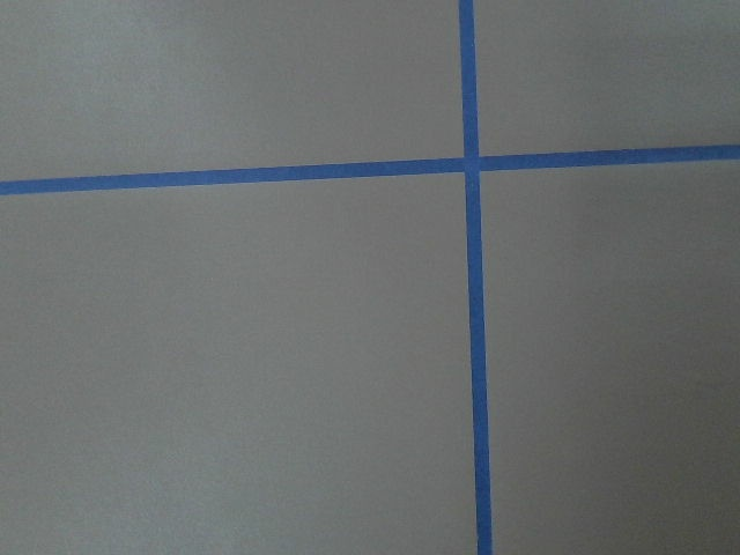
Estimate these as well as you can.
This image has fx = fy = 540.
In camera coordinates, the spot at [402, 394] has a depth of 37.3cm.
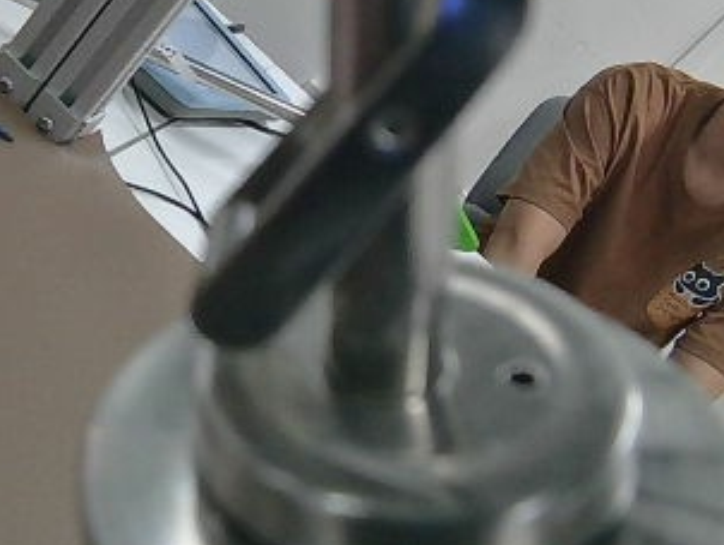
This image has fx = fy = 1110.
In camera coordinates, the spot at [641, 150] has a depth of 152.8cm.
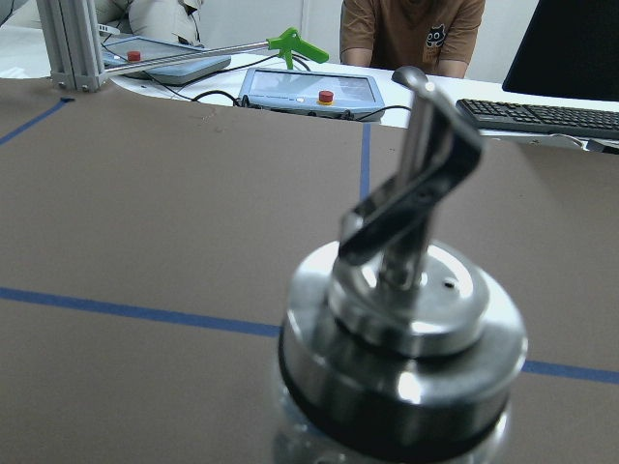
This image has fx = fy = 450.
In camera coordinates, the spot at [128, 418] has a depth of 24.2cm.
